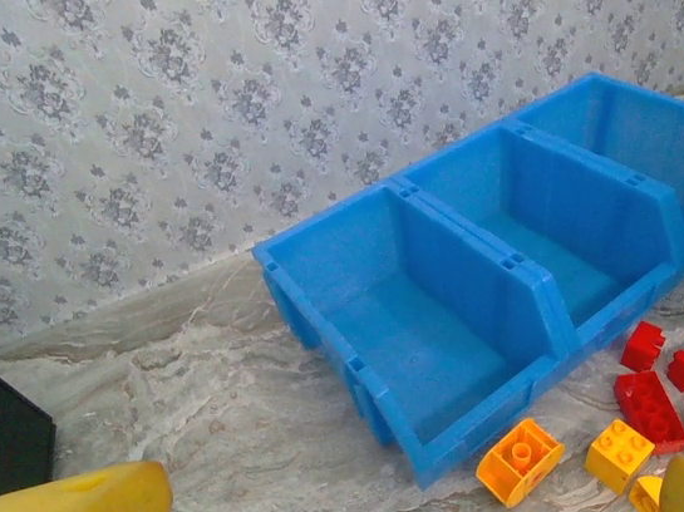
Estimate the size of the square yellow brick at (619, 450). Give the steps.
Physical span ≈ 4.6 cm
Endpoints: (599, 478), (635, 430)
Span in pixels = √((635 − 599)² + (478 − 430)²) = 60 px
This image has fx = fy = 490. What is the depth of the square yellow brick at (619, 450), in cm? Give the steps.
Depth = focal length × physical span ÷ span in pixels = 490 × 4.6 ÷ 60 = 37.6 cm
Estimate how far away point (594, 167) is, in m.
0.456
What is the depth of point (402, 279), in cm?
54.2
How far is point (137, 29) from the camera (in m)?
0.450
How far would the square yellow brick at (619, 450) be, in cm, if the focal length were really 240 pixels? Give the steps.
Depth = focal length × physical span ÷ span in pixels = 240 × 4.6 ÷ 60 = 18.4 cm
